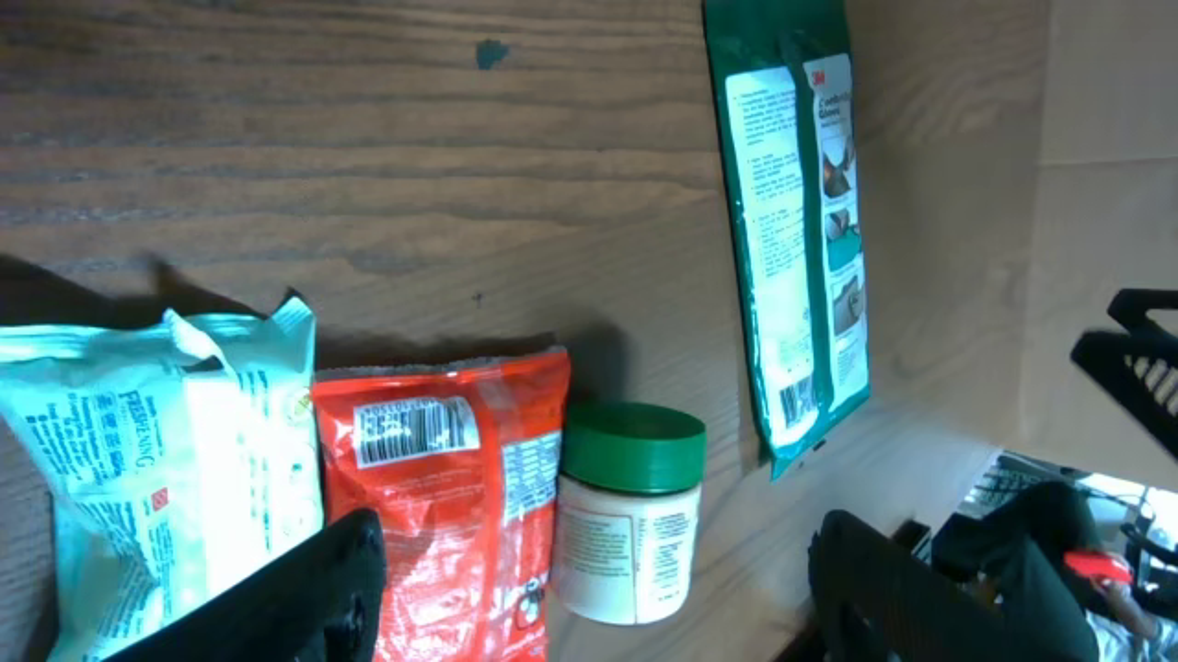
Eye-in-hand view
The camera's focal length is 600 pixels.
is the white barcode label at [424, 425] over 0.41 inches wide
yes

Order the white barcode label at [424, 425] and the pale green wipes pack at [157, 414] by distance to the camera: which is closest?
the pale green wipes pack

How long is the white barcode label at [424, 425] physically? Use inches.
around 1.7 inches

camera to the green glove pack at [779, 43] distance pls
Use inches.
around 13.4 inches

